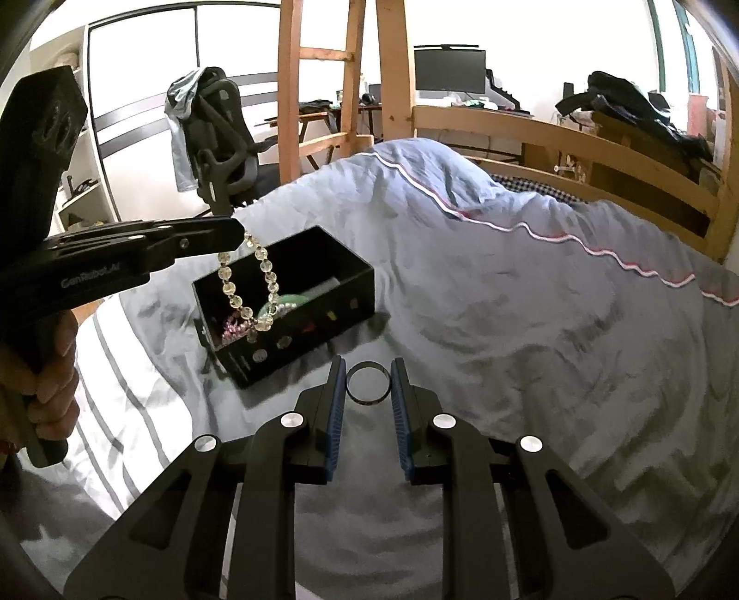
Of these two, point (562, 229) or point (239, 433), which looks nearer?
point (239, 433)

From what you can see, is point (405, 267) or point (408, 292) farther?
point (405, 267)

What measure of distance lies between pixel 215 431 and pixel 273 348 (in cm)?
9.6

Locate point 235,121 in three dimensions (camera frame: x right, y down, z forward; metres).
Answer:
(-0.625, -0.823, 1.033)

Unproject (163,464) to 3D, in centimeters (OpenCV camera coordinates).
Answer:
(-18.1, 14.6, 16.9)

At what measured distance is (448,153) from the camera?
0.515 meters

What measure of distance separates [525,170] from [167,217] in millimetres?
2127

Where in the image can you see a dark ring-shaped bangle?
(367, 384)

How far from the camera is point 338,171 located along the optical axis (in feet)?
1.551

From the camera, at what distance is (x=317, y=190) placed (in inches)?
17.44

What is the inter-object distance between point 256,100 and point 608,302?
103.05 inches

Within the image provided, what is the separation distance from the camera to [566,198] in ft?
1.821

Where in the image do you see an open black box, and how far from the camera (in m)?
(324,319), 0.275 m

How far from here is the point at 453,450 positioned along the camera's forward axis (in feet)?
0.215

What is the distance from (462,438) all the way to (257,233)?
15.57 inches

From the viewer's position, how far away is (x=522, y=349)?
0.759 feet

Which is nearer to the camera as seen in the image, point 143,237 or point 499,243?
point 143,237

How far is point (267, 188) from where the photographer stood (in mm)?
1339

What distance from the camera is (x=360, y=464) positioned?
19.2 centimetres

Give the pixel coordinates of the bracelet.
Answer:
(252, 289)
